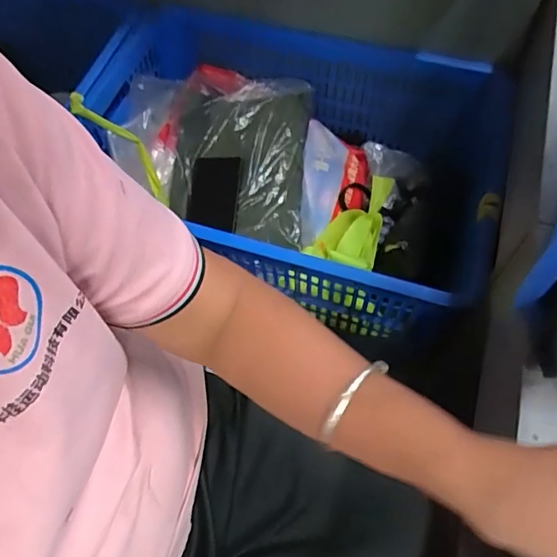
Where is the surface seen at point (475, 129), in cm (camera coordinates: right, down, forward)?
(32.7, -24.8, 84.8)

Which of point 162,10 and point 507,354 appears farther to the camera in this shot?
point 162,10

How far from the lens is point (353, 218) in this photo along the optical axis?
838mm

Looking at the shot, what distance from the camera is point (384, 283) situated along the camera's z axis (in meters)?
0.598

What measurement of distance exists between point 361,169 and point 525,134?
0.881ft

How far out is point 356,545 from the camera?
458 mm

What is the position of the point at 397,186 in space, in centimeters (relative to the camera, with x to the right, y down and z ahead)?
(21.9, -16.9, 94.1)

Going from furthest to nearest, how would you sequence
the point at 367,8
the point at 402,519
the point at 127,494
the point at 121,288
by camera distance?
the point at 367,8 → the point at 402,519 → the point at 127,494 → the point at 121,288

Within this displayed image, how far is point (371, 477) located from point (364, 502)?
2.2 cm

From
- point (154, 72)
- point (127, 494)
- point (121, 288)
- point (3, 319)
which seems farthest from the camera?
point (154, 72)

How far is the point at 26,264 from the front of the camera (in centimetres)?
22.0

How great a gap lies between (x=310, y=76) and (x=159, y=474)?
27.24 inches

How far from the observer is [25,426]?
0.237 metres

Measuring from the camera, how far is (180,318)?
13.94 inches

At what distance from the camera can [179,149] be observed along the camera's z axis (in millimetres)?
847

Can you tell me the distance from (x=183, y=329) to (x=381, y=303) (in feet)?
1.212

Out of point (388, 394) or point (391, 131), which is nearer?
point (388, 394)

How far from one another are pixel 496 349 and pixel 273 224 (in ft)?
1.184

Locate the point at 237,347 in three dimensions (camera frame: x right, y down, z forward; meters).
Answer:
(-0.029, 0.049, 0.358)

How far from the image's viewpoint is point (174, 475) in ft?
1.300

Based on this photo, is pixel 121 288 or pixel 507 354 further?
pixel 507 354

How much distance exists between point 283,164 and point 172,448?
0.530 meters

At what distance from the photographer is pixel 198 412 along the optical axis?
449 mm
